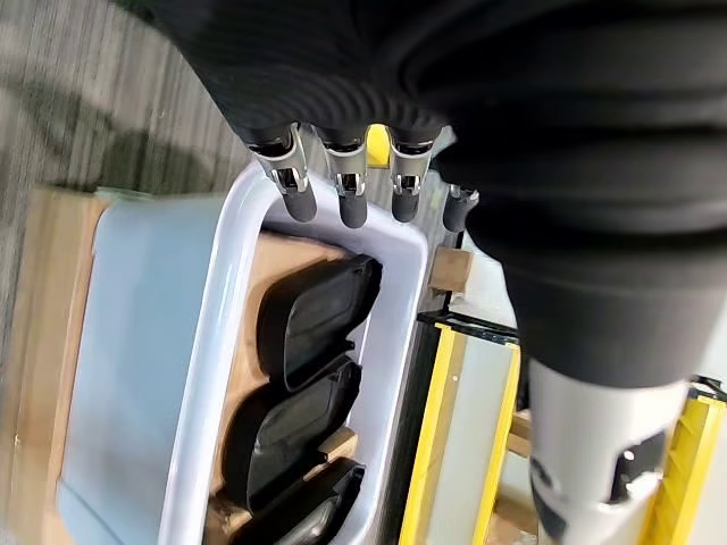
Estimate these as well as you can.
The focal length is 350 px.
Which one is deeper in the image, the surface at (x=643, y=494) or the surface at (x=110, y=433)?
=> the surface at (x=110, y=433)
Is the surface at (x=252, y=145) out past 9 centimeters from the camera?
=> yep
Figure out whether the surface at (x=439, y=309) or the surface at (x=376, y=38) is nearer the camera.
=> the surface at (x=376, y=38)
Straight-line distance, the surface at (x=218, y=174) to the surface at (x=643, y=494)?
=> about 63.0 centimeters
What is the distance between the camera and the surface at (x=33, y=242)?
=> about 38.0 centimeters
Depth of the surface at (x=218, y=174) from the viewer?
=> about 57.5 centimeters
